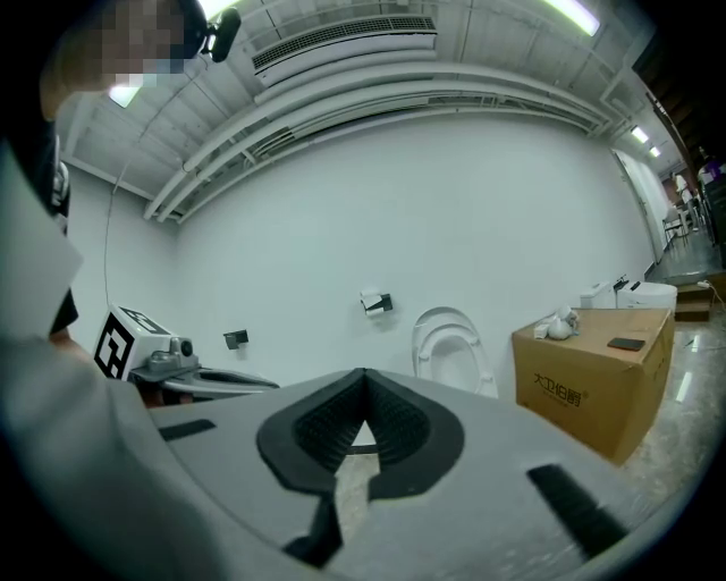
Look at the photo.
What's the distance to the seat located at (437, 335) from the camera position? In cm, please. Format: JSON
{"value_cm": 73.1}

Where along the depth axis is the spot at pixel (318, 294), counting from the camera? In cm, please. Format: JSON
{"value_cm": 111.0}

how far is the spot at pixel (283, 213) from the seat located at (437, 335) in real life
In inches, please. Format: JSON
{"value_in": 52.9}

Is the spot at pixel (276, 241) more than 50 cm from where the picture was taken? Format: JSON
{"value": true}

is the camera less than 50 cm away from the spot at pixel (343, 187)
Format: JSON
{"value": false}

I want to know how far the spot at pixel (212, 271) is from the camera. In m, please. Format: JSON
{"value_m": 1.277}

